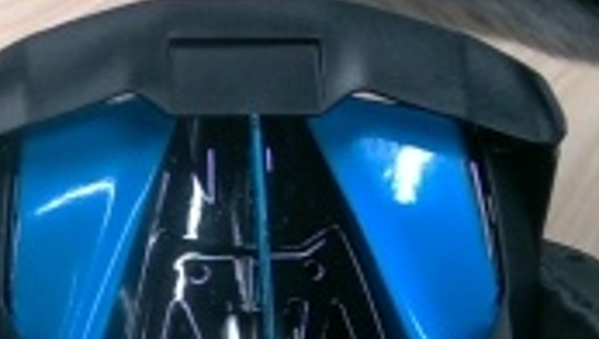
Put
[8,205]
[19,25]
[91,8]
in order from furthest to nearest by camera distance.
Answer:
[91,8], [19,25], [8,205]

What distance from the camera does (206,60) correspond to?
80mm

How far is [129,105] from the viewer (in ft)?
0.26

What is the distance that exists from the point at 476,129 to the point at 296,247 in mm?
23

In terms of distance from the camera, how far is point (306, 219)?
0.08 meters

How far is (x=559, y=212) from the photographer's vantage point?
29.8 centimetres

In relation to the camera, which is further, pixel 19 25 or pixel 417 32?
pixel 19 25

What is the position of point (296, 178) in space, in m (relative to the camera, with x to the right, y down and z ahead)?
(-0.001, 0.001, 0.080)

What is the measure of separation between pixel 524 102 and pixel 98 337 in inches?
2.04

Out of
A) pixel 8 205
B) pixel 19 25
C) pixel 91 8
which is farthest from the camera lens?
pixel 91 8

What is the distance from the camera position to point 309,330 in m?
0.07

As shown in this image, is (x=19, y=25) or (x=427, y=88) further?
(x=19, y=25)

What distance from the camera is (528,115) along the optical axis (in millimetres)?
86

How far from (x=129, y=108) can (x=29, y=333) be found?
26 mm

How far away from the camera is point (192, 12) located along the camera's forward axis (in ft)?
0.26

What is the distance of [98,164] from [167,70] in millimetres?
12

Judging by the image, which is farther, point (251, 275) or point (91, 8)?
point (91, 8)

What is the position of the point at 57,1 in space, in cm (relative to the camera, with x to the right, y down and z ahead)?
(-11.0, -7.6, 33.4)

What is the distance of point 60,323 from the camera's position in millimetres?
71

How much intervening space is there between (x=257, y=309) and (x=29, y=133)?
0.03m

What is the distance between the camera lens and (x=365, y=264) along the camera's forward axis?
0.08m

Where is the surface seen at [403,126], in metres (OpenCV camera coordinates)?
(0.011, -0.004, 0.084)

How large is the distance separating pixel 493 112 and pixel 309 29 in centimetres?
2.1
